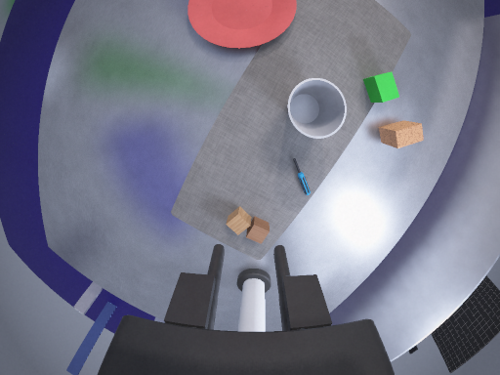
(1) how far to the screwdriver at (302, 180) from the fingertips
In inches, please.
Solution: Approx. 11.8 inches.
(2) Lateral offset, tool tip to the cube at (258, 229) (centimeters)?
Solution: 1.5 centimeters to the right.
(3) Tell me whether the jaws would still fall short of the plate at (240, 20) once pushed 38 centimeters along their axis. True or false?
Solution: False.
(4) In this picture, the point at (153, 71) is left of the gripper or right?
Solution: Left.
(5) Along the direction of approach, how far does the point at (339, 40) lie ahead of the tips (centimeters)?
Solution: Approx. 29.3 centimeters.
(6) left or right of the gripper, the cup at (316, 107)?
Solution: Right.
